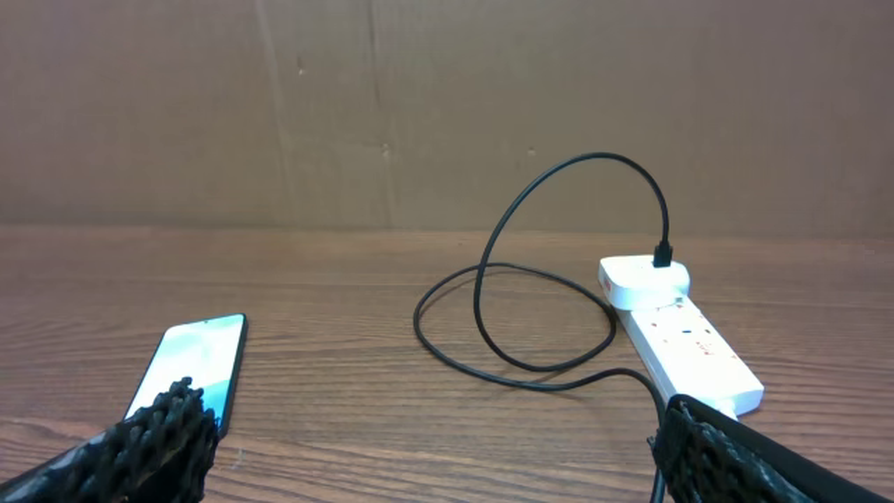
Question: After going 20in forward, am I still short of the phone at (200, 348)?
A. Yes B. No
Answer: B

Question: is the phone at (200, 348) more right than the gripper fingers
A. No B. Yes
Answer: A

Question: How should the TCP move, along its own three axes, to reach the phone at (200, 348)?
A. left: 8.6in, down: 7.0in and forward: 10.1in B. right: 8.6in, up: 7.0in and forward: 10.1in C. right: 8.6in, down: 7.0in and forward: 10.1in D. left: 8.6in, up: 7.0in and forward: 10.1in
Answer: A

